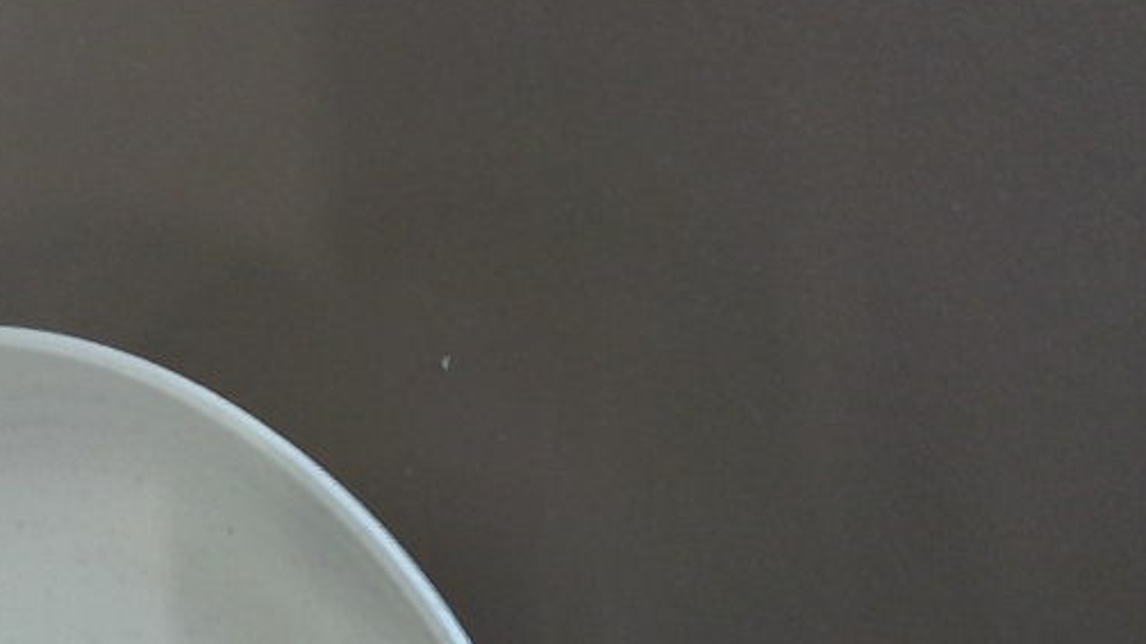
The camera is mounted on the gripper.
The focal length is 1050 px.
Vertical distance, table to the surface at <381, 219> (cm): 0.0
